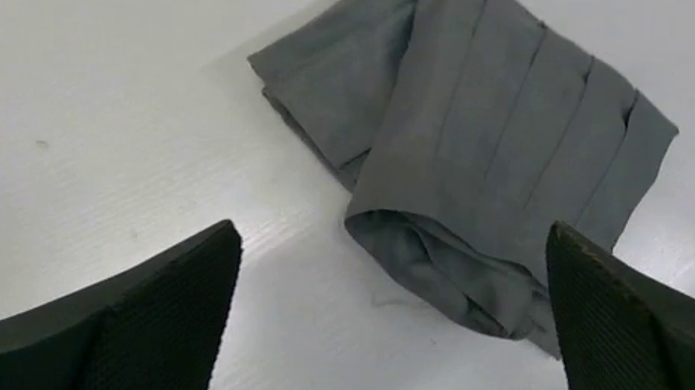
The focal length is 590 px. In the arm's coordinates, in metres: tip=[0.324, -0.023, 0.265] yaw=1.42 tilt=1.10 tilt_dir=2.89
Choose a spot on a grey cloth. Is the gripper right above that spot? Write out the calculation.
Grey cloth: pixel (470, 127)
Going straight down, the gripper lands at: (327, 263)
Error right in the picture ≈ 0.082 m
Error up in the picture ≈ 0.084 m
Picture right, in the arm's axes = (cos(yaw), sin(yaw)) = (cos(1.42), sin(1.42)) = (0.150, 0.989)
Picture up, in the arm's axes = (-sin(yaw), cos(yaw)) = (-0.989, 0.150)
Move = error right · picture right + error up · picture up = 0.082 · (0.150, 0.989) + 0.084 · (-0.989, 0.150) = (-0.071, 0.094) m
Target = tip + move = (0.324, -0.023) + (-0.071, 0.094) = (0.253, 0.071) m
Length of the move = √((-0.071)² + 0.094²) = 0.118 m
Lined up (within 0.02 m)? 0.118 ≥ 0.02, so no
